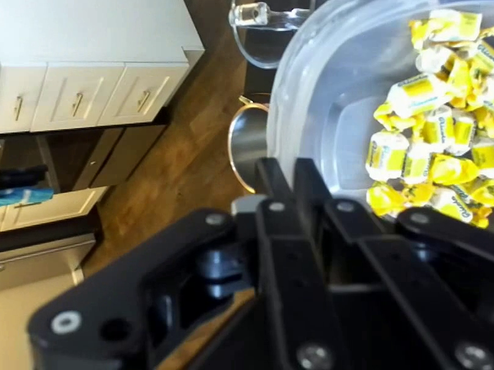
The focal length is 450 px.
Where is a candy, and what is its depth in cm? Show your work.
Location: (389, 144)
Edge pixels: (382, 181), (391, 132)
Size in the image = sqrt((391 - 382)^2 + (181 - 132)^2) = 50 px
Physical size: about 2.0 cm
Depth = focal length * physical size / size in the image = 450 * 2.0 / 50 = 18.0 cm
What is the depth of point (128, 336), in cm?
8.6
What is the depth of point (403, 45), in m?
0.170
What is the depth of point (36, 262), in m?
3.055
